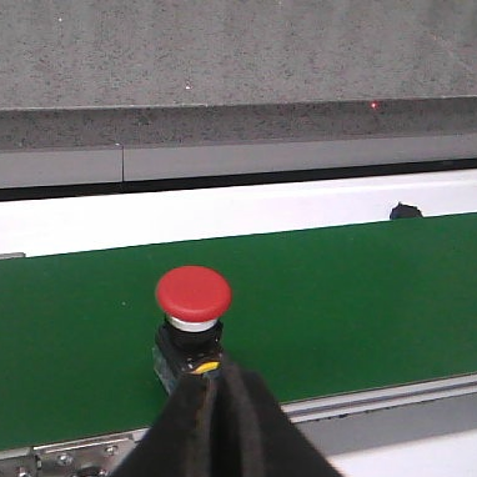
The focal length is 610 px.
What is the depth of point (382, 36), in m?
0.683
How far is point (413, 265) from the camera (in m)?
0.445
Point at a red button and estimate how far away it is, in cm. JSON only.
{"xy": [192, 294], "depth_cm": 30.7}
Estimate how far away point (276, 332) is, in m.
0.390
